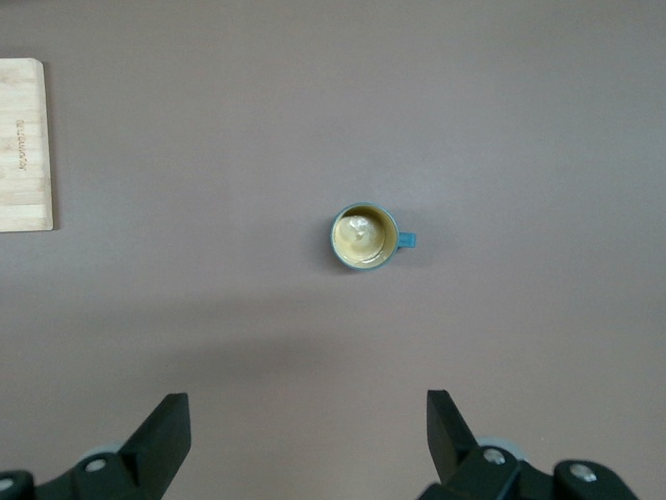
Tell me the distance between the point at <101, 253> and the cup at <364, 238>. 37.7 cm
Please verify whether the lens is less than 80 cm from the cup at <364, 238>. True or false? true
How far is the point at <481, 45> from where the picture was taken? 56.3 cm
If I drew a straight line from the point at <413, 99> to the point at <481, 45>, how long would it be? 12.2 cm
